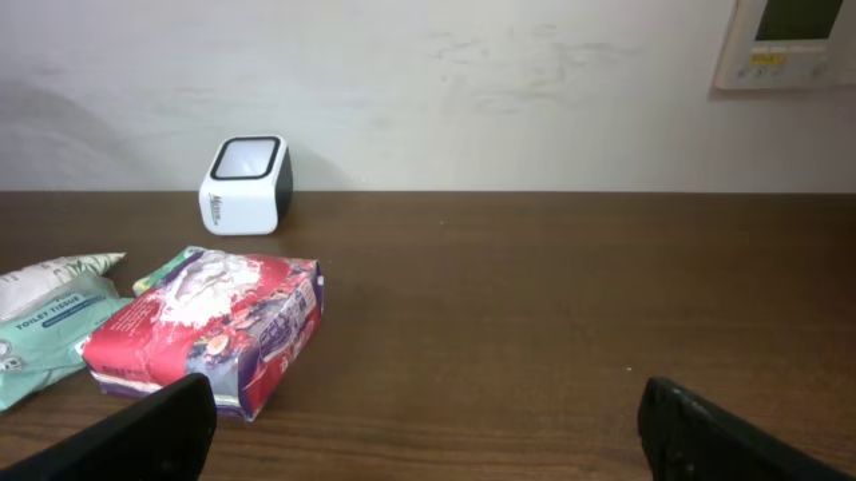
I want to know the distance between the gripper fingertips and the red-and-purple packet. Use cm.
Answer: 24.4 centimeters
